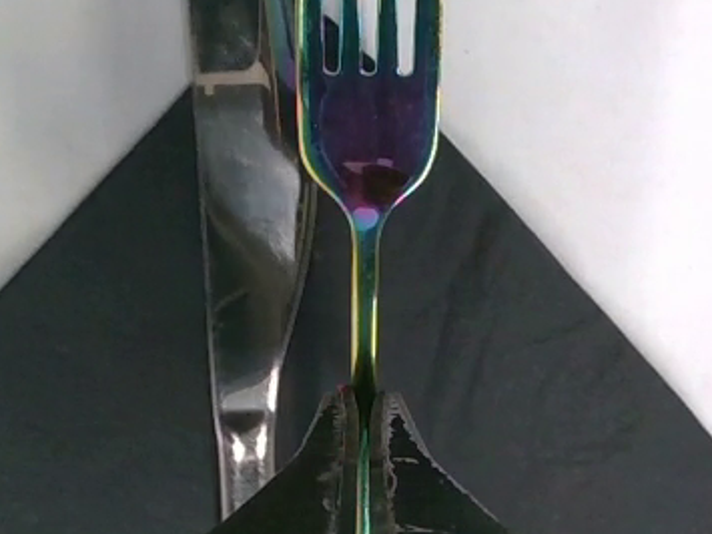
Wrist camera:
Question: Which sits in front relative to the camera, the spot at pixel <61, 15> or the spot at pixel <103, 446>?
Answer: the spot at pixel <61, 15>

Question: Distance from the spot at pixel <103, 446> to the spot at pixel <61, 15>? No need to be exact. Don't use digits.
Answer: nine centimetres

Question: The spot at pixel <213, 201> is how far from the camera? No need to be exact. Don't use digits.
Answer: sixteen centimetres

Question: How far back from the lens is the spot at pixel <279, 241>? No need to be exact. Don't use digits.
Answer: sixteen centimetres

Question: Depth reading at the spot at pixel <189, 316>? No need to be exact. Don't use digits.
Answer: seventeen centimetres

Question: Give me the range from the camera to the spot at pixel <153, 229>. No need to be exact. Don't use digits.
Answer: sixteen centimetres

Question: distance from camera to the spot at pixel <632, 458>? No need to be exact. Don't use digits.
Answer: twenty centimetres

